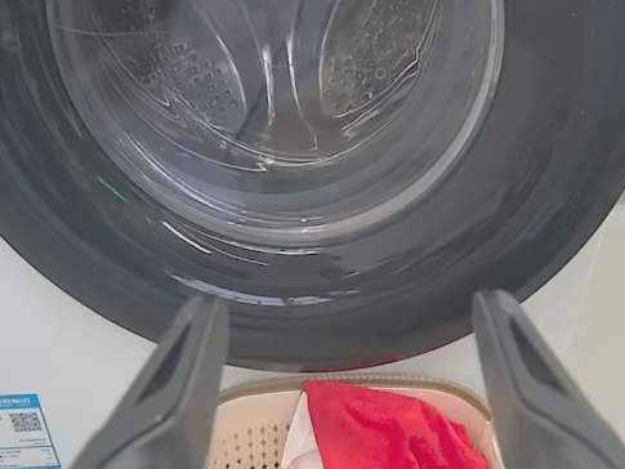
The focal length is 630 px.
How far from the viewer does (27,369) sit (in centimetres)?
54.5

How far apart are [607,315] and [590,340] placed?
80mm

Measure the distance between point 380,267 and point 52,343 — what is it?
28.2 centimetres

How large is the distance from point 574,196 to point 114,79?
33.2 centimetres

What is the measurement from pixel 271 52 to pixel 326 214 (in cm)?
12.9

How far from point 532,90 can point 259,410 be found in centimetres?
34.9

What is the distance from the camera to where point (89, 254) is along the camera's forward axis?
1.517 ft

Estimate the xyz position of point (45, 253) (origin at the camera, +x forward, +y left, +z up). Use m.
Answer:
(0.459, 0.190, -0.014)

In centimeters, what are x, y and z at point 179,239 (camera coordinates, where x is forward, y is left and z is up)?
(47.2, 9.7, -0.4)

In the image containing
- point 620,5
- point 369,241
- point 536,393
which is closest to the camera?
point 536,393

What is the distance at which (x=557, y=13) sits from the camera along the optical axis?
38.4cm

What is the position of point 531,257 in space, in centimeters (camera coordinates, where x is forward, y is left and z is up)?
(42.4, -15.0, -1.6)

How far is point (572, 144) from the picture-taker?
0.40 metres

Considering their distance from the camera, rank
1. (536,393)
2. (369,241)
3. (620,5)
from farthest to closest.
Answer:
(369,241) > (620,5) > (536,393)

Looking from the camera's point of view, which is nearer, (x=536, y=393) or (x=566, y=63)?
(x=536, y=393)

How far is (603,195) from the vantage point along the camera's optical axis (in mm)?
390

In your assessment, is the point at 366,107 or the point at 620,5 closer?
the point at 620,5

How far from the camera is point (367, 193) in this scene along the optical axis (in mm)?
492

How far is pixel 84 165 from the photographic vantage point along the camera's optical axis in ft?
1.50

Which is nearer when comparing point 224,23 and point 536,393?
point 536,393

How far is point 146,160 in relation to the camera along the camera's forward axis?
0.49m

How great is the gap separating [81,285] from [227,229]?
0.370ft

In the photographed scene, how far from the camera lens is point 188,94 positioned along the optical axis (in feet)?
1.60
